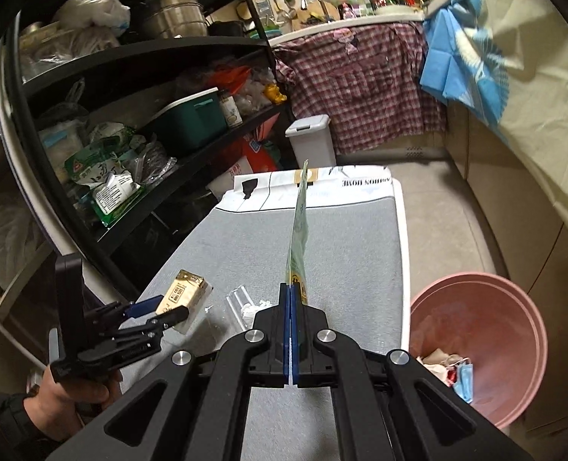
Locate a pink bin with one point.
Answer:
(490,326)

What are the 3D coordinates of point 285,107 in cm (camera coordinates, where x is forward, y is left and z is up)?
(112.1, -0.6, 65.5)

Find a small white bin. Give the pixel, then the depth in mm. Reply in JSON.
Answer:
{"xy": [312, 141], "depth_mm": 1022}

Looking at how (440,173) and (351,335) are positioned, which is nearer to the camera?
(351,335)

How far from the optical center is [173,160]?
57.8 cm

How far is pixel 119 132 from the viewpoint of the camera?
0.42 meters

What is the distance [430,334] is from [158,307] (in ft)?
1.50

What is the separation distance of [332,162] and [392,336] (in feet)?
3.38

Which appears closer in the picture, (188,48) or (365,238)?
(365,238)

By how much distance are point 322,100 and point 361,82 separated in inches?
9.00

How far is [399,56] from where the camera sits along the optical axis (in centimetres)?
76.6

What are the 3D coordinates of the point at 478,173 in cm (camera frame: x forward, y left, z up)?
(57.9, -67.0, 20.3)

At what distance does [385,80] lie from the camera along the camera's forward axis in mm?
876

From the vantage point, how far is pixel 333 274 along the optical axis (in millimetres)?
323

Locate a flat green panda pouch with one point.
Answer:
(298,243)

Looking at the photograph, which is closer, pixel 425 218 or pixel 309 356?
pixel 309 356

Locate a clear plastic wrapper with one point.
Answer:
[238,302]

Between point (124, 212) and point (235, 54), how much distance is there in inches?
39.10

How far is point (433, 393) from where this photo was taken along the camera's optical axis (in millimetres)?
47

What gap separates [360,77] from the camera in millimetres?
914

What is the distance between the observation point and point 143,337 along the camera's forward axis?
169 mm
